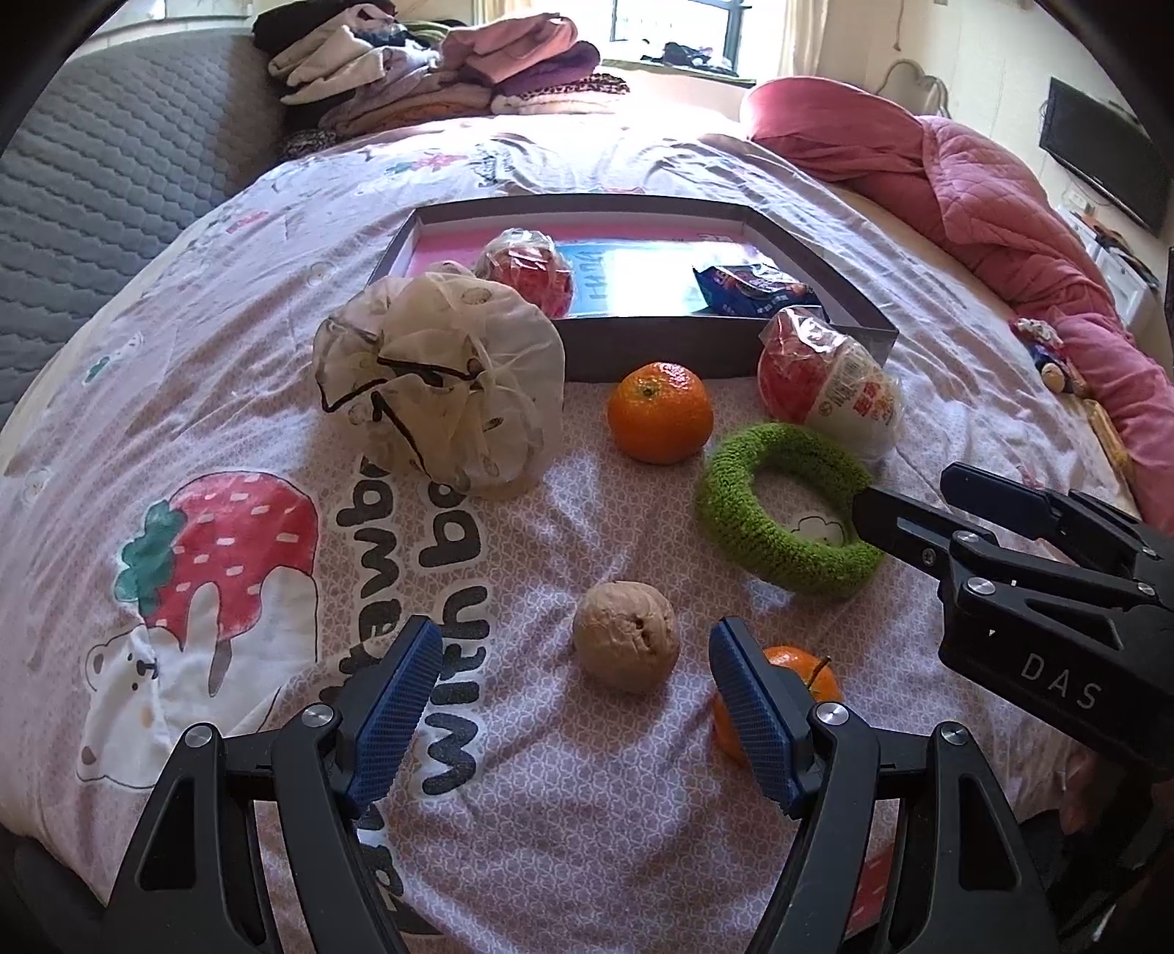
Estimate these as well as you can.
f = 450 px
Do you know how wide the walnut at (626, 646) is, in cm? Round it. Something like 3 cm.
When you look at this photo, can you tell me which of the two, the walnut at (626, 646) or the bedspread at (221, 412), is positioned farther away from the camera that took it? Probably the bedspread.
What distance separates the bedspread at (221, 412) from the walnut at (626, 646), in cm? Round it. 25 cm or so.
